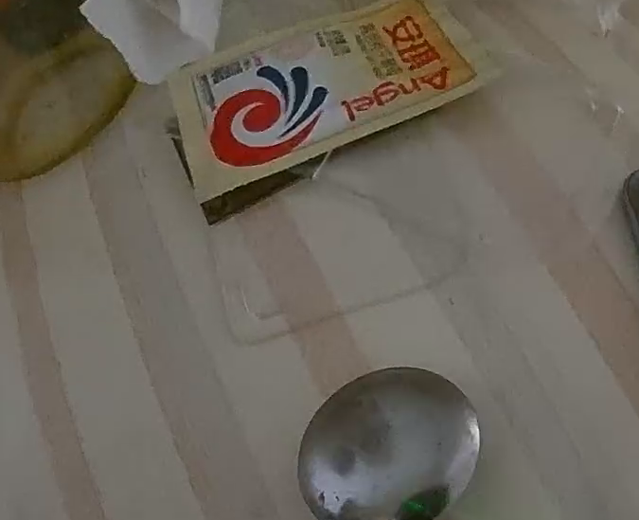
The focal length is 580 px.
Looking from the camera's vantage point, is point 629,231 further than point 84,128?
No

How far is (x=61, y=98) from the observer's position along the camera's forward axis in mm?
181

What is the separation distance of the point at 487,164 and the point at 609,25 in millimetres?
67

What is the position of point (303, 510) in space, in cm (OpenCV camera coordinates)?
(-0.4, 4.9, 10.9)

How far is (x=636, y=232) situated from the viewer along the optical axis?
0.385 ft

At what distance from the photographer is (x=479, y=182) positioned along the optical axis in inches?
5.19

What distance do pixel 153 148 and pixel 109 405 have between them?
75mm

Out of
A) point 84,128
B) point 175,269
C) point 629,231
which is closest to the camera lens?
point 629,231

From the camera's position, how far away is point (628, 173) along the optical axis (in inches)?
4.89

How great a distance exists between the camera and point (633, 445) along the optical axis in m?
0.10

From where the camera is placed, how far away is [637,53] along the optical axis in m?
0.14

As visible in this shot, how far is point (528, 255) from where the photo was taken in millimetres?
121

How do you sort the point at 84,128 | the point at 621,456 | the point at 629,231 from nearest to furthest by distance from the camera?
the point at 621,456 → the point at 629,231 → the point at 84,128

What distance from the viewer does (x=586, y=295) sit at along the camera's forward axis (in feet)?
0.37

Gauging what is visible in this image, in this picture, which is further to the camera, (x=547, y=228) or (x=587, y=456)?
(x=547, y=228)

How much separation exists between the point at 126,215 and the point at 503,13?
121 millimetres

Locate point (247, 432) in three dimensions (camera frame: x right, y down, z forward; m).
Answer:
(-0.015, 0.036, 0.118)

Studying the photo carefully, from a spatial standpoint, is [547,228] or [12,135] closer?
[547,228]

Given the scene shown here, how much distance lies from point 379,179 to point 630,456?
83 mm

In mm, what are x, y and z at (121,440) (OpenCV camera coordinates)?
(-47, 39, 125)

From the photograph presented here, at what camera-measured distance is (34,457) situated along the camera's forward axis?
0.13 m

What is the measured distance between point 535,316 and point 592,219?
1.10 inches

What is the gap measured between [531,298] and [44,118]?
16.0 cm
